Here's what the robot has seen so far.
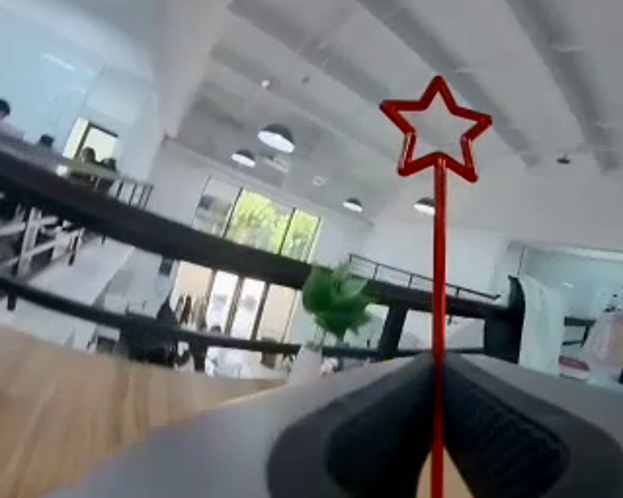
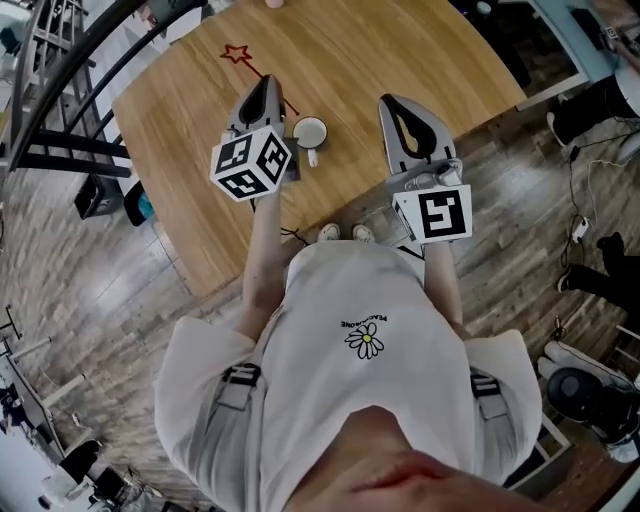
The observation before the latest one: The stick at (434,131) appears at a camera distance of 480 cm.
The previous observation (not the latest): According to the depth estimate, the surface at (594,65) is 166 cm from the camera.
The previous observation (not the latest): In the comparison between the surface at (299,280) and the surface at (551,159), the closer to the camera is the surface at (299,280).
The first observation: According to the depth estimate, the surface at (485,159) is 481 cm from the camera.
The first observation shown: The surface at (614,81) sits 165 cm from the camera.
